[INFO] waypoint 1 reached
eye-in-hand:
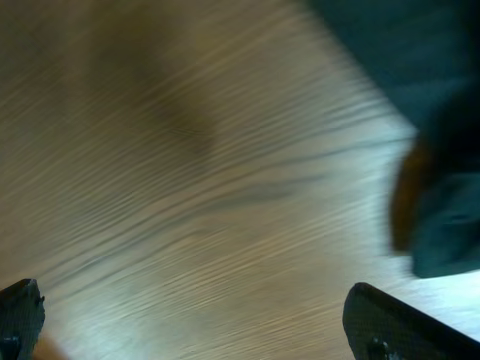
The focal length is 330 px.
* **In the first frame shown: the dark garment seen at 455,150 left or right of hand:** Right.
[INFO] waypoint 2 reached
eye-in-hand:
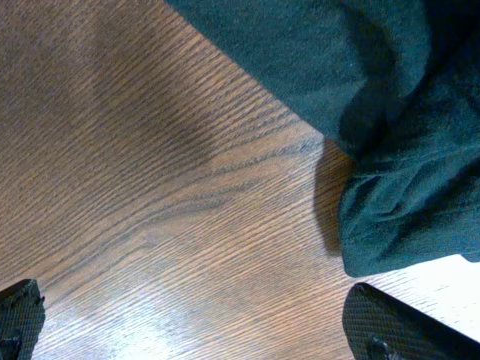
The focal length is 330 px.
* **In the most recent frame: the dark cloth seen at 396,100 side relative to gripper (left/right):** Right.
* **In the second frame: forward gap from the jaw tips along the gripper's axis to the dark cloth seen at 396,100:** 1.8 inches.
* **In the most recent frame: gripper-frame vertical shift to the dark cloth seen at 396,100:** 1.9 inches up.
